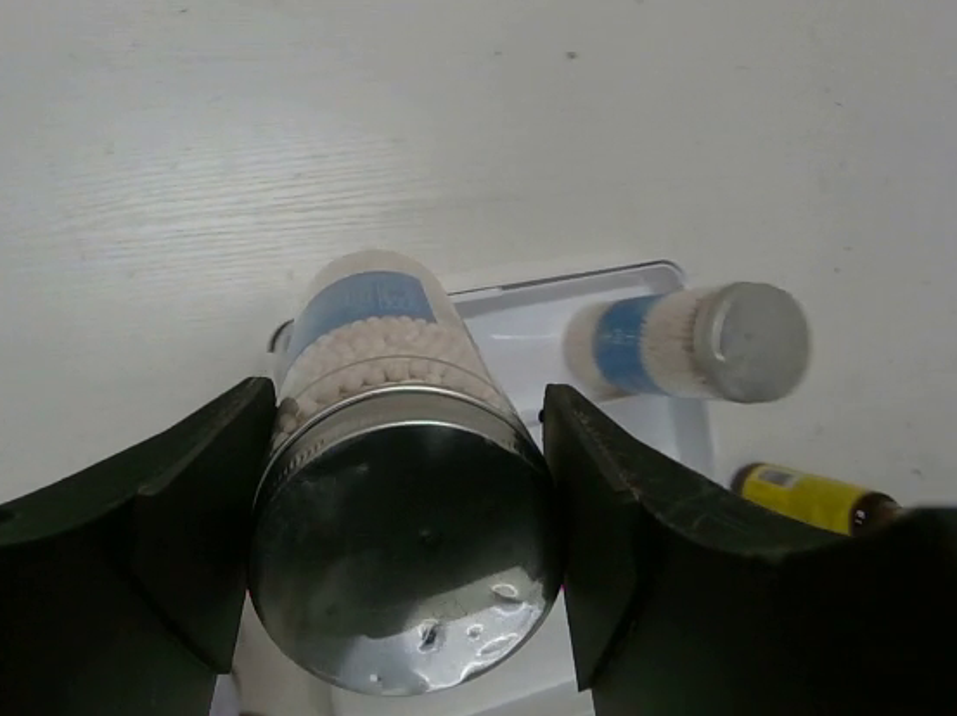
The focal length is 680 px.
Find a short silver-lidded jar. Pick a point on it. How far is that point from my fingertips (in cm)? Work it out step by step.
Where the fingertips would meet: at (409, 397), depth ≈ 14.9 cm
Short silver-lidded jar: at (405, 549), depth ≈ 11.6 cm
Forward = object depth - fingertip depth = 11.6 - 14.9 = -3.3 cm
Right of the fingertips ≈ 0.1 cm
Down from the fingertips ≈ 2.2 cm
Distance = sqrt(forward^2 + right^2 + down^2) = sqrt((-3.3)^2 + 0.1^2 + 2.2^2) = 4.0 cm
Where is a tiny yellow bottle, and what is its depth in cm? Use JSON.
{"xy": [836, 505], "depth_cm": 40.4}
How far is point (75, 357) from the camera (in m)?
0.382
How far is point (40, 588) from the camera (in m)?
0.063
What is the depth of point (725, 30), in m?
0.513
